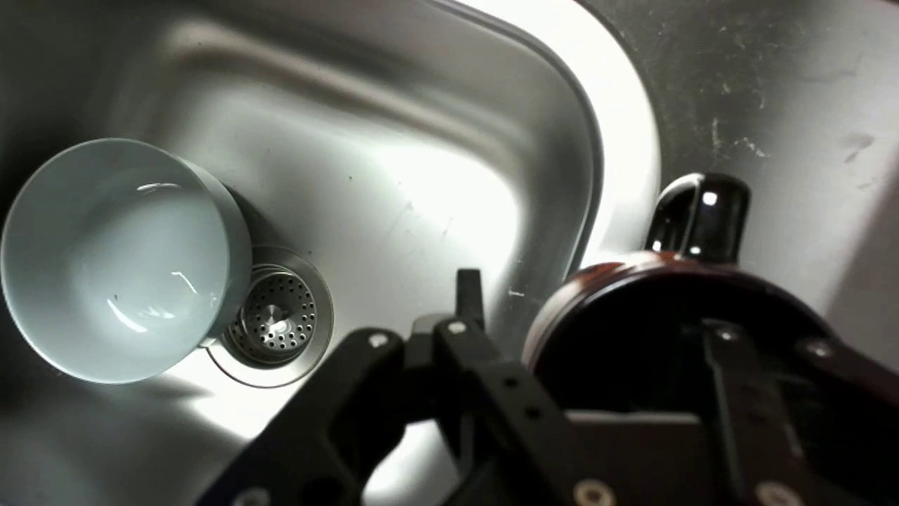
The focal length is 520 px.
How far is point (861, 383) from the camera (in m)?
0.10
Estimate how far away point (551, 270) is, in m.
0.36
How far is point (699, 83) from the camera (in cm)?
24.2
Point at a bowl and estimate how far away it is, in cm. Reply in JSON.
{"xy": [126, 257], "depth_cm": 44.4}
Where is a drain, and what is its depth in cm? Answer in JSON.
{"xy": [270, 348], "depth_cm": 43.7}
